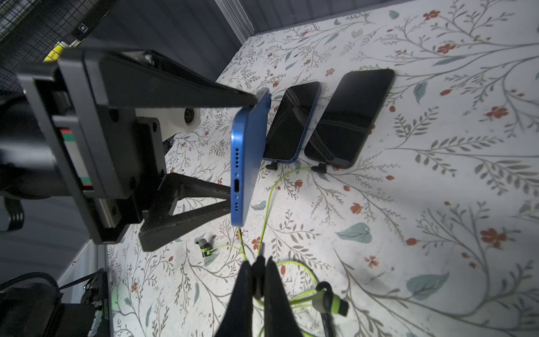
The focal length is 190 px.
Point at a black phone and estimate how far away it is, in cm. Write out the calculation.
Pixel: (335, 143)
Opposite edges: (326, 163), (372, 70)
Size in pixels = sqrt((372 - 326)**2 + (163 - 70)**2) = 104 px
Physical size ~ 14.9 cm
Distance from the camera = focal length * physical size / size in pixels = 190 * 14.9 / 104 = 27.2 cm
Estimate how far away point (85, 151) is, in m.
0.09
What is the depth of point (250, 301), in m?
0.07
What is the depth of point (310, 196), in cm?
24.0
